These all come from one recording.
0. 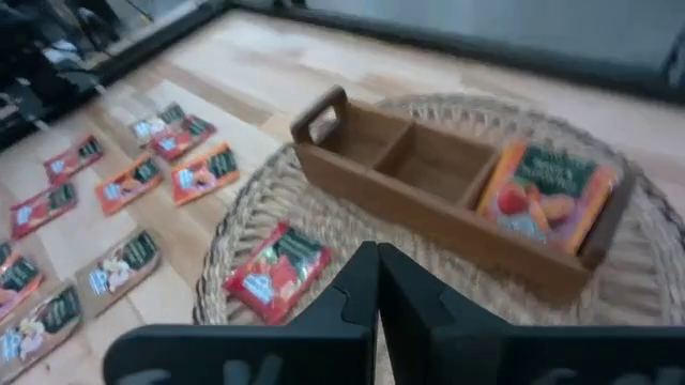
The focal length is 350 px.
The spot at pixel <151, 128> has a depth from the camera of 49.1 cm.
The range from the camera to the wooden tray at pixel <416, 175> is 31.3 cm.
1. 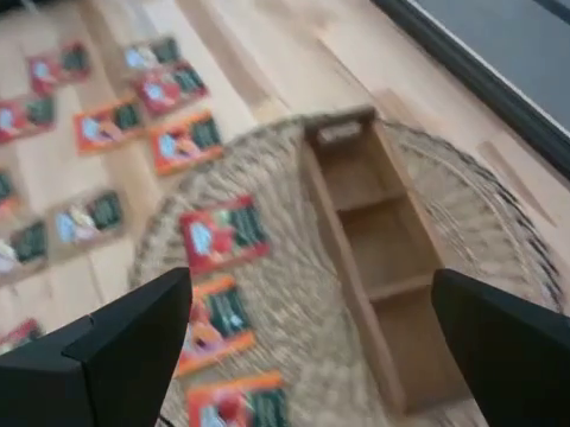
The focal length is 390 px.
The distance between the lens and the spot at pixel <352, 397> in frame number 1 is 30.2 cm.
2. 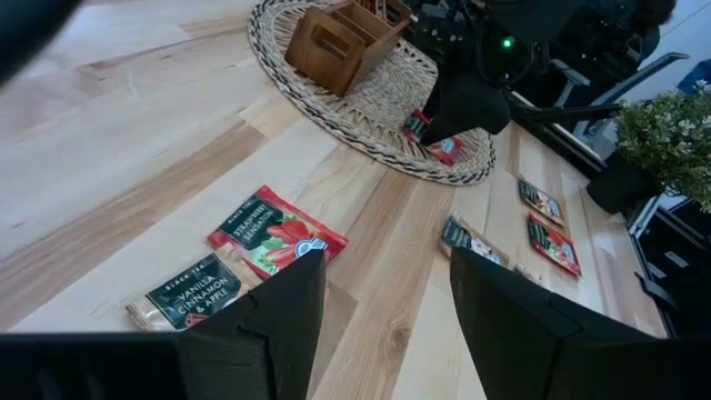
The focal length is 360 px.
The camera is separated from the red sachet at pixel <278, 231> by 25.0 cm.
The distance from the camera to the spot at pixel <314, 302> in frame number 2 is 9.0 cm.
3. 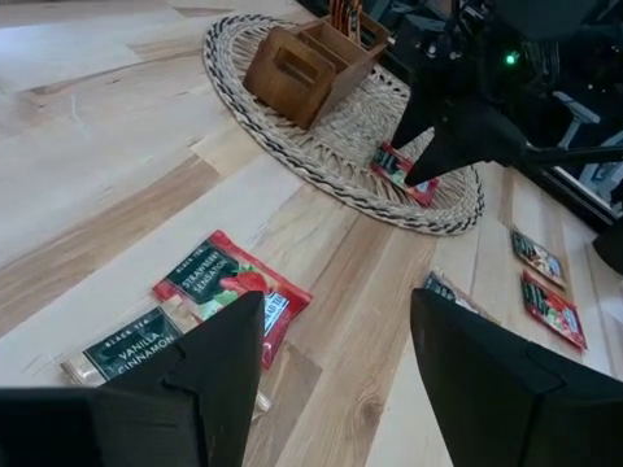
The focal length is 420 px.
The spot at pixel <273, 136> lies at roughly 37.8 cm from the camera.
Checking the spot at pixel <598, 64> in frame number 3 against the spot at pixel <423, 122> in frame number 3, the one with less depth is the spot at pixel <423, 122> in frame number 3.
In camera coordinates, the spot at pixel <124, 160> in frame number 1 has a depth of 42.8 cm.
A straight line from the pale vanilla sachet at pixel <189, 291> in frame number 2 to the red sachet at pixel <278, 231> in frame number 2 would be 7.2 cm long.
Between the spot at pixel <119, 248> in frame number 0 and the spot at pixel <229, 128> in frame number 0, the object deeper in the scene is the spot at pixel <229, 128> in frame number 0.
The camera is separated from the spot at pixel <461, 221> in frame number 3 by 45.4 cm.
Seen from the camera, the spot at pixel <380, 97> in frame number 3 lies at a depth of 57.2 cm.
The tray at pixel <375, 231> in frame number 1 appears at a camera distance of 34.5 cm.
